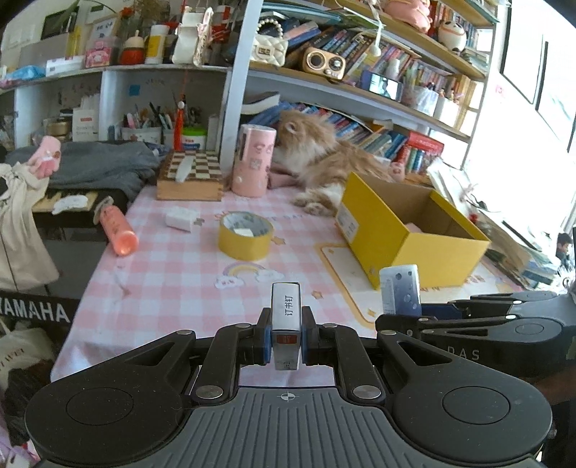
Question: Checking: how far is point (x=397, y=194) from my camera right now? (Unit: centimeters) No need to be exact. Just the number.
Answer: 55

Question: Checking: how far is point (x=439, y=310) from my camera right now? (Unit: centimeters) No need to be exact. Just the number.
Answer: 19

Question: Checking: how far is point (x=216, y=381) from my camera right now? (Unit: centimeters) No need to be exact. Just the number.
Answer: 6

